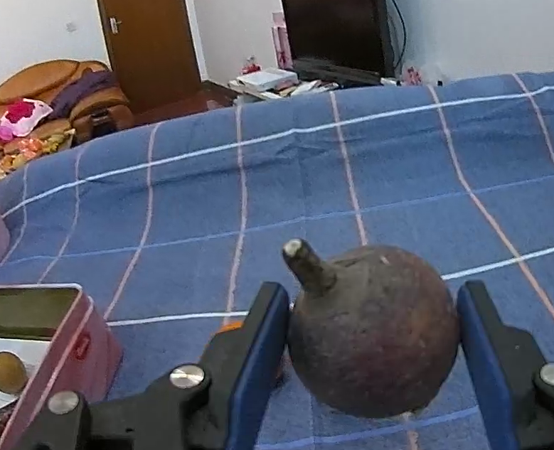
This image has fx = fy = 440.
Operator: Estimate the distance between the camera and the open pink tin. Round it.
Robot: 22 centimeters.
Operator: Seen from the camera, which is farther off, point column 260, row 18 or point column 43, row 65?
Robot: Point column 43, row 65.
Operator: Between point column 36, row 98 and the dark purple mangosteen, what's closest to the camera?
Robot: The dark purple mangosteen.
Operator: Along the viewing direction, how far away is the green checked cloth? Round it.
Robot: The camera can't see the green checked cloth from here.
